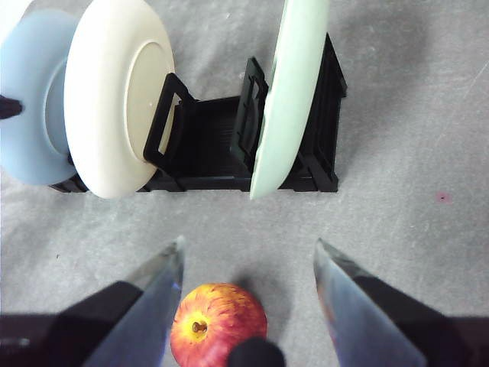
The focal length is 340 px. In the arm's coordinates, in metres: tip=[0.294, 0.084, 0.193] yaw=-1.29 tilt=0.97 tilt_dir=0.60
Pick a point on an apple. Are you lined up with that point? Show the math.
Apple: pixel (218, 324)
Going straight down, the gripper lands at: (339, 319)
Gap right in the image ~ -0.076 m
Gap up in the image ~ -0.009 m
Image right, in the arm's axes = (cos(yaw), sin(yaw)) = (cos(-1.29), sin(-1.29)) = (0.277, -0.961)
Image up, in the arm's axes = (-sin(yaw), cos(yaw)) = (0.961, 0.277)
Move = gap right * image right + gap up * image up = -0.076 * (0.277, -0.961) + (-0.009) * (0.961, 0.277) = (-0.030, 0.071) m
New position = tip + move = (0.294, 0.084) + (-0.030, 0.071) = (0.264, 0.155) m
Length of the move = sqrt((-0.030)**2 + 0.071**2) = 0.077 m
Lined up (within 0.02 m)? 0.077 >= 0.02, so no
